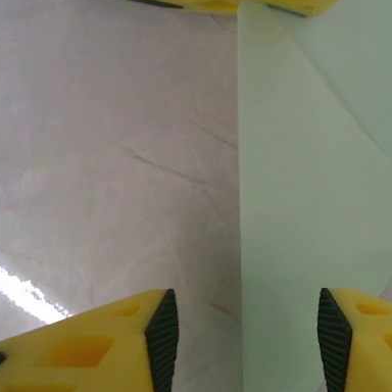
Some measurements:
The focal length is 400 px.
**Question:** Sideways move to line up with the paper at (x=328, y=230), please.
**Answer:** 1.0 inches right

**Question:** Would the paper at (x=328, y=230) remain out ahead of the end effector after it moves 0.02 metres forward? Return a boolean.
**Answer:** true

